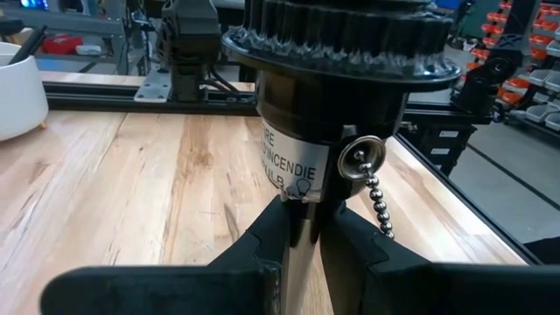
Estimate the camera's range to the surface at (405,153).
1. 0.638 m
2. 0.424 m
2
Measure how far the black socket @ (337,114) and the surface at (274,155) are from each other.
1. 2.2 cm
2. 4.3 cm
1
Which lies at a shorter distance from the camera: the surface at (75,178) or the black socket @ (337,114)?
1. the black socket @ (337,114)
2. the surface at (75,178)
1
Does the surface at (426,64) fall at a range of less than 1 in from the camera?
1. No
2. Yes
1
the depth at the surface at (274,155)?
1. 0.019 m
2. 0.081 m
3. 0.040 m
2
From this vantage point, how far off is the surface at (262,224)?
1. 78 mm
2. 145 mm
1
